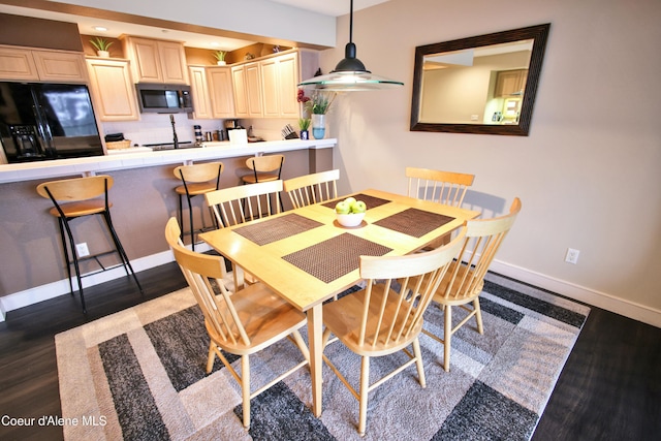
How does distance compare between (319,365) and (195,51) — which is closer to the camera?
(319,365)

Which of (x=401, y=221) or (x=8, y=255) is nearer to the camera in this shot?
(x=401, y=221)

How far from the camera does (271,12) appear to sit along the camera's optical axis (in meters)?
2.95

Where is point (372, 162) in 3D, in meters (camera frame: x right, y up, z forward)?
(0.49, 0.68, 3.51)

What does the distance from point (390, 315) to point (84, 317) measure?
2.24 metres

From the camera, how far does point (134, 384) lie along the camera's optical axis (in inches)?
64.6

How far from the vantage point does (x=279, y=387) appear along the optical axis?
63.7 inches

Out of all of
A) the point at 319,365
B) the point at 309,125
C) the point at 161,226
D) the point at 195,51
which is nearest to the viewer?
the point at 319,365

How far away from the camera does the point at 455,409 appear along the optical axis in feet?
4.90

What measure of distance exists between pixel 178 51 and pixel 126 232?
3329 millimetres

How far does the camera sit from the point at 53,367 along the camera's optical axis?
1771 millimetres

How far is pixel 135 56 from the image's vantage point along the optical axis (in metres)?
4.22

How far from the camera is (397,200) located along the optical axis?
2.29 m

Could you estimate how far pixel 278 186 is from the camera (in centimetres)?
220

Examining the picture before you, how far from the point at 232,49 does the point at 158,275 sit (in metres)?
4.22

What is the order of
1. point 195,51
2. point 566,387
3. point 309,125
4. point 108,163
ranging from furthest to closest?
1. point 195,51
2. point 309,125
3. point 108,163
4. point 566,387

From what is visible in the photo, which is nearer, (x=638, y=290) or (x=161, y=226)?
(x=638, y=290)

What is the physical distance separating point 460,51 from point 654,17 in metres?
1.15

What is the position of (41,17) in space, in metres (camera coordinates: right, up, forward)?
(-3.30, 2.32, 3.43)

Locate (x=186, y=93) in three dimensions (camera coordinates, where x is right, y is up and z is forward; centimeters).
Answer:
(-232, 205, 485)

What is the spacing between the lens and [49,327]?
6.90 feet

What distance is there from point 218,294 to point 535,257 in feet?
8.76

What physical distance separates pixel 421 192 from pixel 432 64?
1.19 meters
